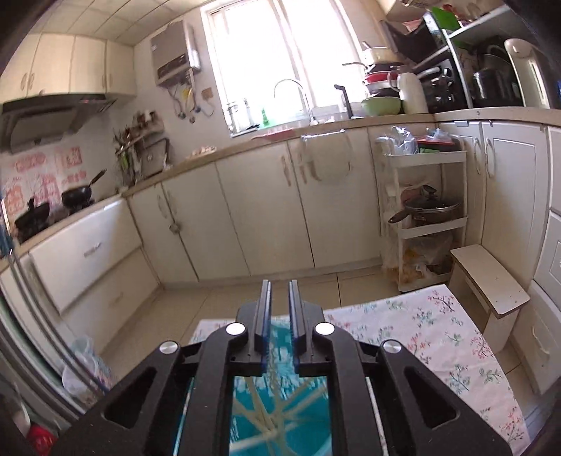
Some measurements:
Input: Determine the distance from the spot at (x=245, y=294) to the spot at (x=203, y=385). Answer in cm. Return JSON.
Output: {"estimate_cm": 119.5}
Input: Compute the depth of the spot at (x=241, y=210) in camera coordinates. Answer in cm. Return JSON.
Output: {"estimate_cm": 107.6}
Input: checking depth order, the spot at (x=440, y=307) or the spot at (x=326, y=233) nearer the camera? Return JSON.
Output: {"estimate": "spot at (x=440, y=307)"}
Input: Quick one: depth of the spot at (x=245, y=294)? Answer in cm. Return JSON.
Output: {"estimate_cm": 119.4}
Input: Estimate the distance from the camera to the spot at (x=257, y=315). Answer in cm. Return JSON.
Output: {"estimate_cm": 9.0}
